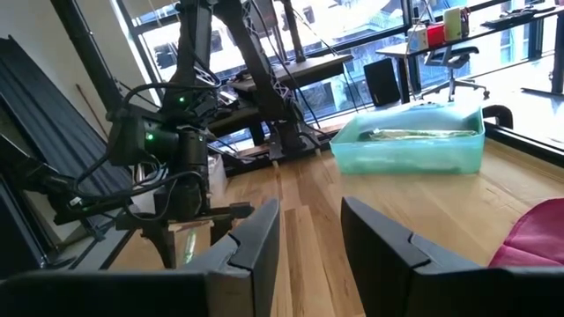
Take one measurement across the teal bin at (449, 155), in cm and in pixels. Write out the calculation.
Physical span ≈ 26.1 cm
Opposite edges: (334, 138), (484, 138)
Span in the image = 484 − 334 = 150 px
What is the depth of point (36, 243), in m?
2.287
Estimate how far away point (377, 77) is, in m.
3.112
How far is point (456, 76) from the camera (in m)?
3.502
